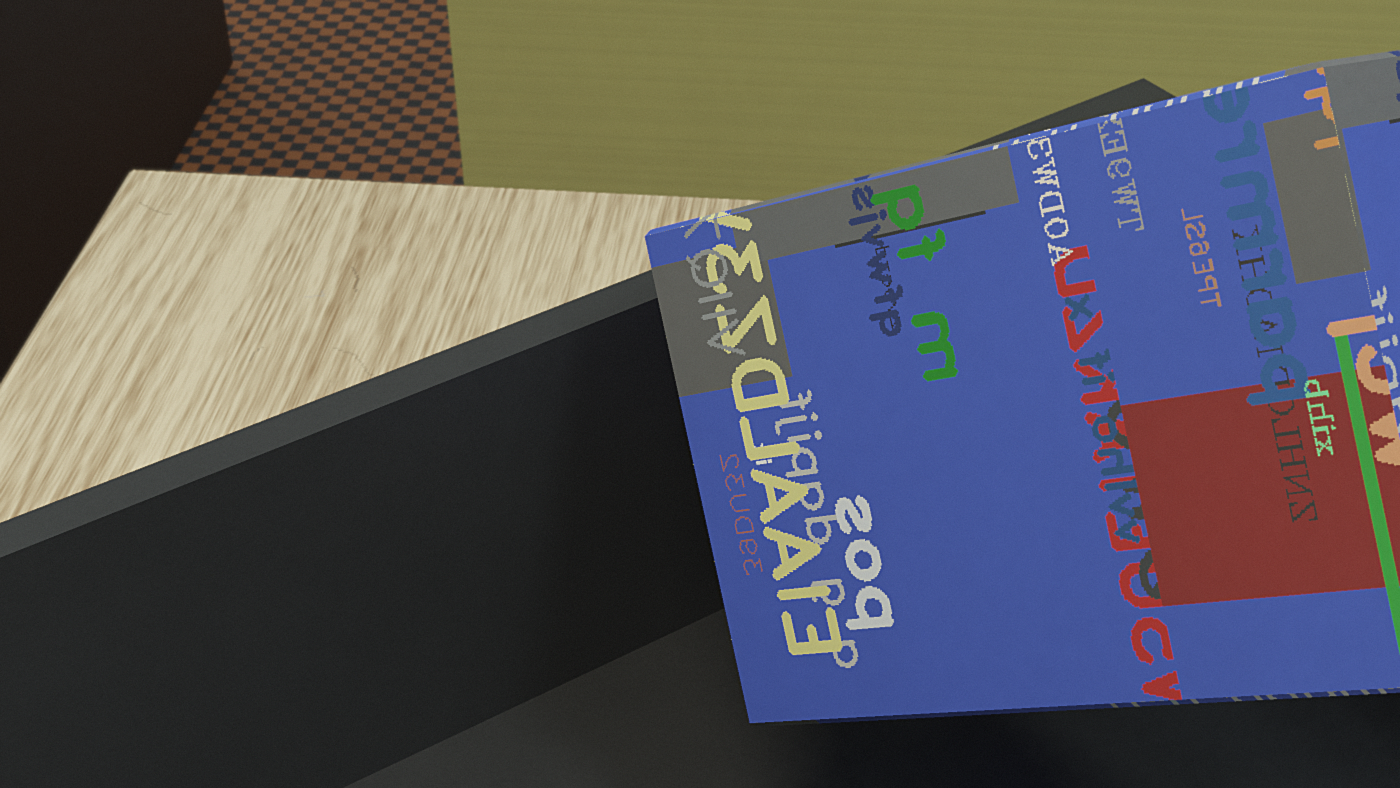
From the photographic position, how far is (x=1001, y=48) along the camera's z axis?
908 mm

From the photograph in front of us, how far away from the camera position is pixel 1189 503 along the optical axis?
30.3 cm

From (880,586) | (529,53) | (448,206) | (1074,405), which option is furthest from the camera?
(529,53)

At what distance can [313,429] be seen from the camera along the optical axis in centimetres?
35.7

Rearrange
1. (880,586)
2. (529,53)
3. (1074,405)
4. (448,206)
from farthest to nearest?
(529,53) > (448,206) > (880,586) > (1074,405)

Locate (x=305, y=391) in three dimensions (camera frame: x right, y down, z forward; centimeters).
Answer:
(-8.1, -0.1, 49.2)

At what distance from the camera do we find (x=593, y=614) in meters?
0.41

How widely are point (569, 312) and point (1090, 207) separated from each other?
10.3 centimetres

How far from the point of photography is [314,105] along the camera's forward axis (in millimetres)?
2430

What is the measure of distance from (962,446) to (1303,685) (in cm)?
5.6

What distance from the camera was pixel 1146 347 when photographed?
0.30 m

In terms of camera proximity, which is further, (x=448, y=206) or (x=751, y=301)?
(x=448, y=206)

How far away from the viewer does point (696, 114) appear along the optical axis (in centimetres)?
94.2

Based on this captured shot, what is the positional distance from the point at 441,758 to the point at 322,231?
0.574ft

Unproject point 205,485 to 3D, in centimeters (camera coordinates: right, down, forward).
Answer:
(-7.2, 1.3, 34.9)

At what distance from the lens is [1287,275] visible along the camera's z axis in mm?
288

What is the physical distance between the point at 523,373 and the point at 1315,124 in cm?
13.9

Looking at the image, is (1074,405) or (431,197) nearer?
(1074,405)

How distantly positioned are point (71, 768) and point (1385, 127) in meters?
0.21

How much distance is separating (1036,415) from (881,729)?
0.345 ft

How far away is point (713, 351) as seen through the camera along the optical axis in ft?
1.15

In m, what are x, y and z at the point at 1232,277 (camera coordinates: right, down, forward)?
(0.065, -0.014, 0.293)

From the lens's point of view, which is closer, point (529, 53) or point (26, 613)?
point (26, 613)
